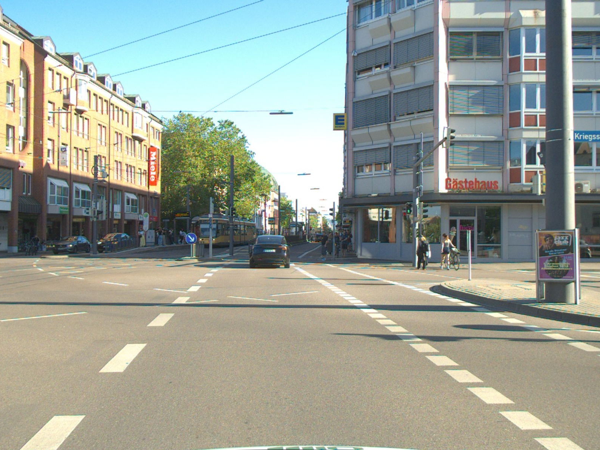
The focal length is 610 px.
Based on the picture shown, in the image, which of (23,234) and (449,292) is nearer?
(449,292)

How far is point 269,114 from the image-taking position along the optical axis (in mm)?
43409

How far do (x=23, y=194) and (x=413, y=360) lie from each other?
169 ft

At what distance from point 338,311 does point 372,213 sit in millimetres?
35363

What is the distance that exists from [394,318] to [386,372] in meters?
3.99

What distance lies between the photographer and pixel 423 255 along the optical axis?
94.9ft

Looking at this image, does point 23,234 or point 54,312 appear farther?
point 23,234

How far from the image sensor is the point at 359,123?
3871 centimetres

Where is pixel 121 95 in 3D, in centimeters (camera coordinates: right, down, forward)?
(-2244, -1558, 7545)

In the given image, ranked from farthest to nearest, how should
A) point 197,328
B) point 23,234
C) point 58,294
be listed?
point 23,234 > point 58,294 > point 197,328

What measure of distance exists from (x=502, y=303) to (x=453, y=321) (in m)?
2.12

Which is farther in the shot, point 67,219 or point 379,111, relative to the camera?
point 67,219

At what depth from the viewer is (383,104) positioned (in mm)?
37387

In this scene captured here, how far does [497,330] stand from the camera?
903cm

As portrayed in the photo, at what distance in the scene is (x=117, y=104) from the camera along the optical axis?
71.0m

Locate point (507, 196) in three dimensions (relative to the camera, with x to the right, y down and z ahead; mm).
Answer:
(11614, -1536, 34197)

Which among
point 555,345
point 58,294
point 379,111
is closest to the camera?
point 555,345

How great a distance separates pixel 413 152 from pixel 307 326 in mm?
23819

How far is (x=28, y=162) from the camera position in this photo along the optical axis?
173 feet

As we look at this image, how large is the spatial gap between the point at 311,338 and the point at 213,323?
214 cm

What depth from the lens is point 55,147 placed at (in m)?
55.8

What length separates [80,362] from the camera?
6.86m

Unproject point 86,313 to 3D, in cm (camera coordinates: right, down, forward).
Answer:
(-399, 158, 1124)
